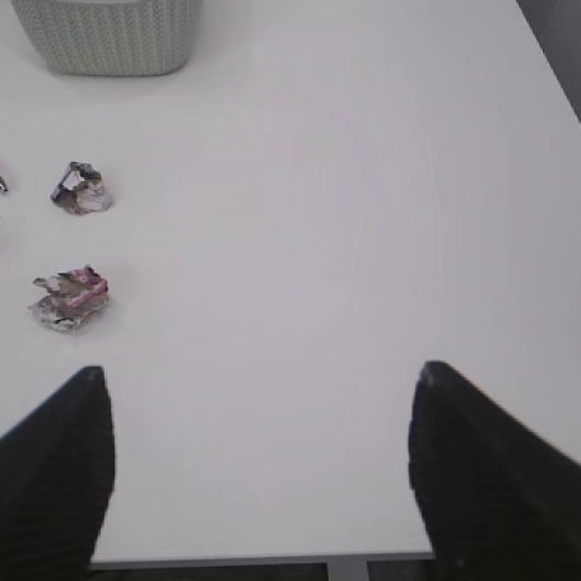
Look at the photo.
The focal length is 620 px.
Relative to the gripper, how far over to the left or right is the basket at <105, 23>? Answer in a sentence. Lining my fingers up with the basket at <105, 23> takes a sideways move of 10.9 centimeters left.
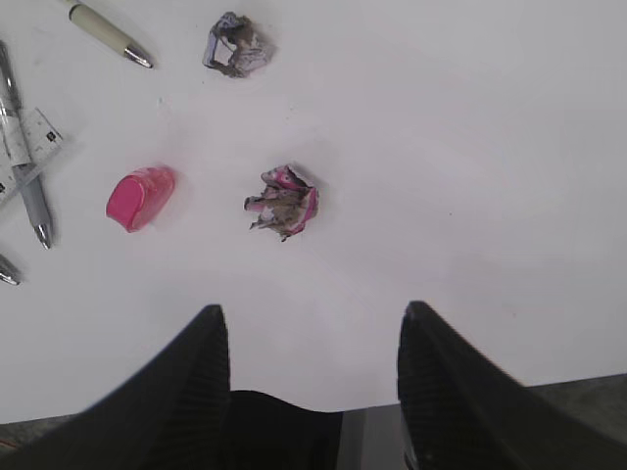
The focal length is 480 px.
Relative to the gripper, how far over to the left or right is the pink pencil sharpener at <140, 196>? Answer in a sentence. Lining my fingers up with the pink pencil sharpener at <140, 196> takes a sideways move of 9.2 centimeters left.
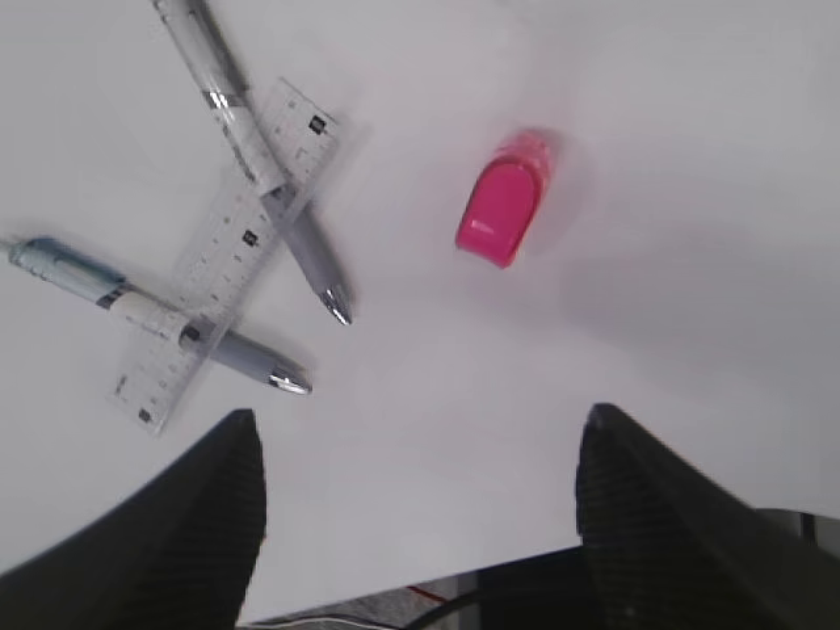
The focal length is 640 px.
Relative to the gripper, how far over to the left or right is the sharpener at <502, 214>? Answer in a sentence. Lining my fingers up with the sharpener at <502, 214> takes a sideways move of 2.6 centimeters right.
